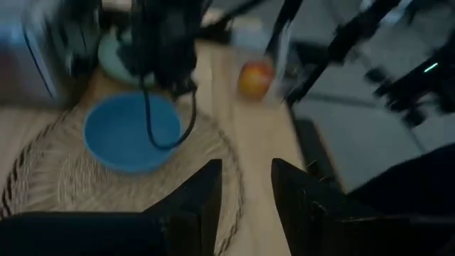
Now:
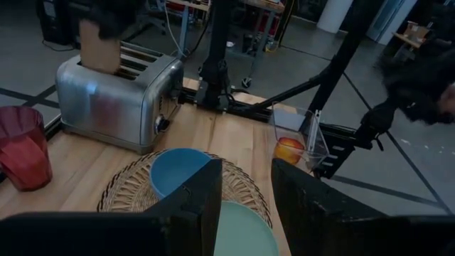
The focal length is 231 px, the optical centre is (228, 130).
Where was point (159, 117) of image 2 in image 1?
[69, 55]
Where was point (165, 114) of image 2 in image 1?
[81, 48]
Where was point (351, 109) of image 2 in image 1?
[318, 18]
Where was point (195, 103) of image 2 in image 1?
[128, 26]
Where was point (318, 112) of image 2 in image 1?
[287, 25]
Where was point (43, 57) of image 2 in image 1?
out of view
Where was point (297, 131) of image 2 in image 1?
[264, 51]
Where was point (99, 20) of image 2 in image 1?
moved
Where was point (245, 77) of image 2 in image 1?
out of view
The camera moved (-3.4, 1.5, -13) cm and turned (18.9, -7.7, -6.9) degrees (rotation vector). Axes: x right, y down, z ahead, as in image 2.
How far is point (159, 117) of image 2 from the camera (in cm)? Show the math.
In image 1: (69, 55)
Lens distortion: small
Corrected for the turn = (69, 55) rotated by (-18.9, 7.7, 6.9) degrees = (123, 122)
Parallax in x = 123 − 159 = -36 px
Pixels from centre = 123 − 228 = -105 px
Depth = (focal length × move right − pixels from centre × move ahead) ÷ parallax = (231 × (-3.4) − (-105) × (-13)) ÷ (-36) = (-785.4 − 1365) ÷ (-36) = -2150.4 ÷ (-36) = 59.7 cm
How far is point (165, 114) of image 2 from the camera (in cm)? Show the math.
In image 1: (81, 48)
Lens distortion: small
Corrected for the turn = (81, 48) rotated by (-18.9, 7.7, 6.9) degrees = (134, 117)
Parallax in x = 134 − 165 = -31 px
Pixels from centre = 134 − 228 = -94 px
Depth = (focal length × move right − pixels from centre × move ahead) ÷ parallax = (231 × (-3.4) − (-94) × (-13)) ÷ (-31) = (-785.4 − 1222) ÷ (-31) = -2007.4 ÷ (-31) = 64.8 cm
